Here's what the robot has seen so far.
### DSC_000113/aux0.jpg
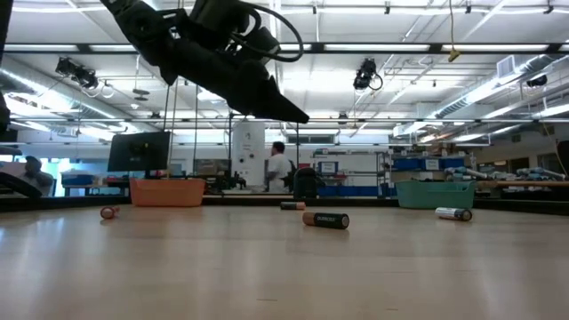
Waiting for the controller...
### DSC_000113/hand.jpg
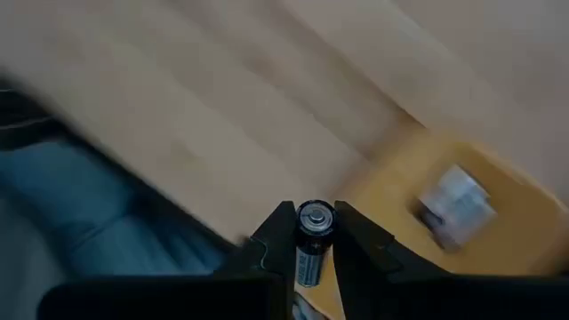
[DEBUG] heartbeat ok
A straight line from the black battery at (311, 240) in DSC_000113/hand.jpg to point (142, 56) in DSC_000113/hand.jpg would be 23 centimetres long.
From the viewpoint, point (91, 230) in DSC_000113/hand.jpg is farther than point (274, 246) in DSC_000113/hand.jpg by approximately 23 centimetres.
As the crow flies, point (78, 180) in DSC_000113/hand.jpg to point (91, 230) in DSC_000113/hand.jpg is 5 centimetres.
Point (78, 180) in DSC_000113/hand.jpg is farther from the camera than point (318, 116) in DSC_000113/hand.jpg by 7 centimetres.
